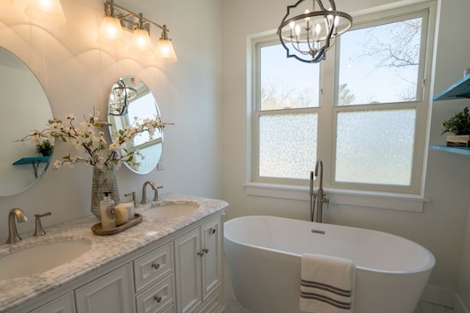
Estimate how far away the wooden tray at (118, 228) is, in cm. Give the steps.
Endpoints: (91, 231), (143, 218)
Real size ≈ 27.8 cm
Size in pixels = √((143 - 91)² + (231 - 218)²) = 54 px
Focal length ≈ 260 px
Depth = focal length · real size / size in pixels = 260 · 27.8 / 54 = 133.9 cm
